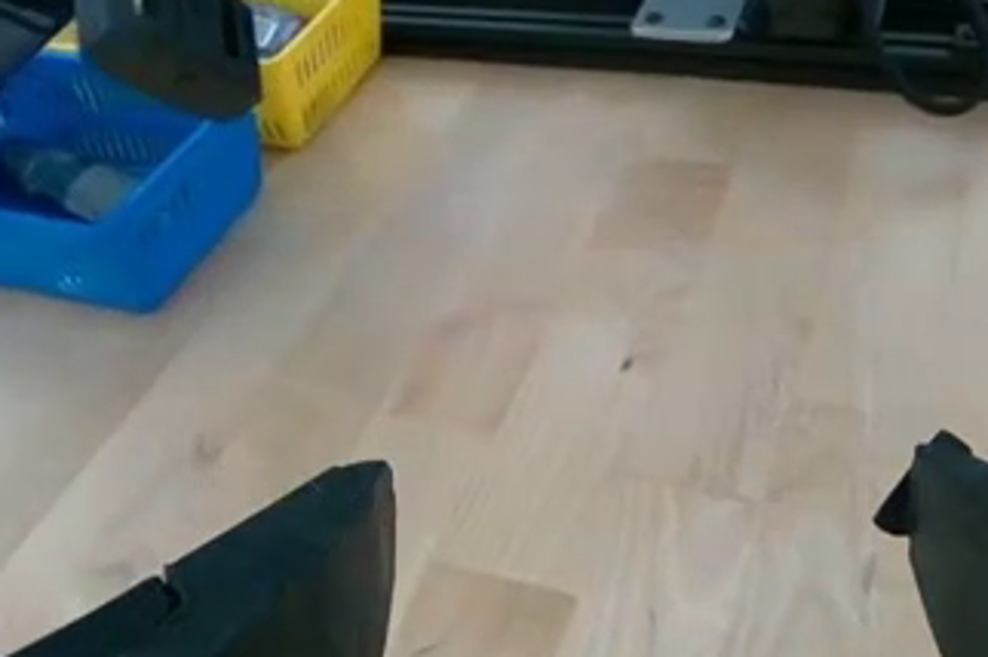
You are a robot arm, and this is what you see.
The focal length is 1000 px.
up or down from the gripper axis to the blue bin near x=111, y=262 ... down
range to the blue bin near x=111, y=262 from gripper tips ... 13.0 inches
